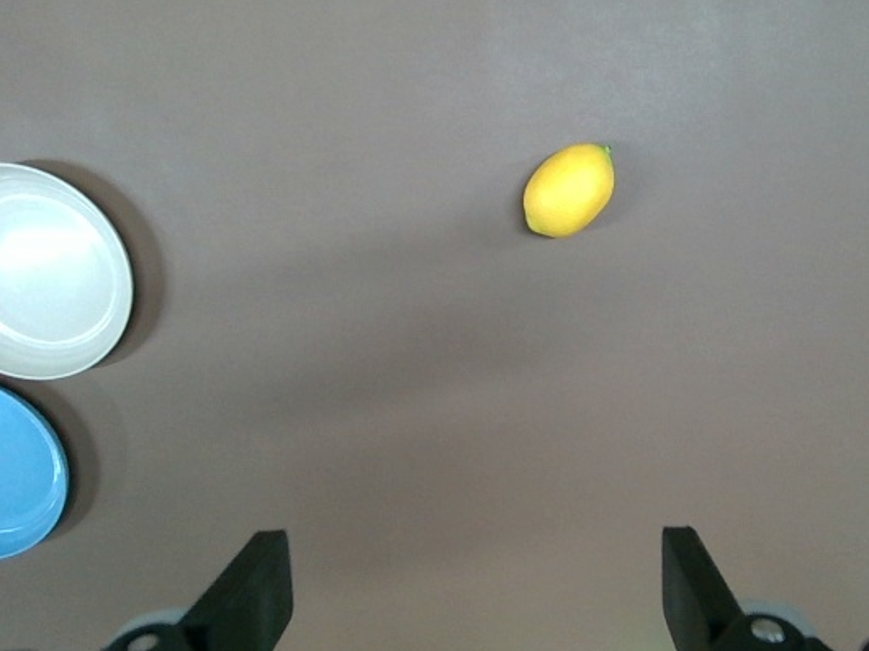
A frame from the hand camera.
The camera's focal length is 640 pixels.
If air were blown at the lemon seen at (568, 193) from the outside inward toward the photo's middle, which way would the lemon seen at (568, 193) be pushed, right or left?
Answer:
left
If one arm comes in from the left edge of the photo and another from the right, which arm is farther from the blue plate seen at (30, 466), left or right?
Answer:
right
